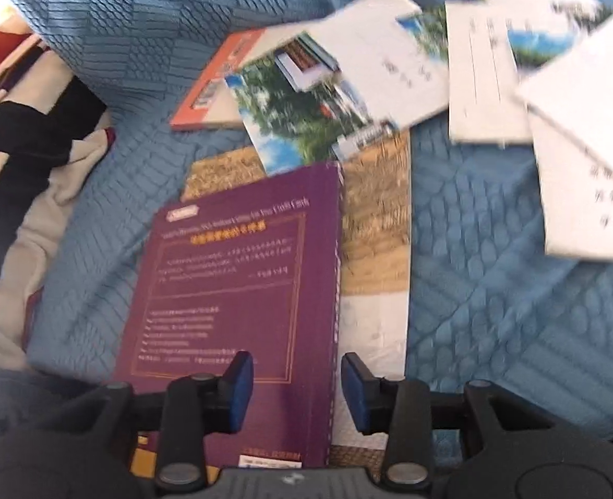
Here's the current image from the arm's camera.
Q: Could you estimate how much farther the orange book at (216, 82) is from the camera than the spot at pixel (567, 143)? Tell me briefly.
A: 0.183 m farther.
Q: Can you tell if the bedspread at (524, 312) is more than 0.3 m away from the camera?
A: no
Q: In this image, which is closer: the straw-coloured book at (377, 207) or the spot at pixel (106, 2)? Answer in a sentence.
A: That would be the straw-coloured book at (377, 207).
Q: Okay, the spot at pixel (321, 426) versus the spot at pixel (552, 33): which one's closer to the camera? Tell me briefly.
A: The spot at pixel (321, 426), by the look of it.
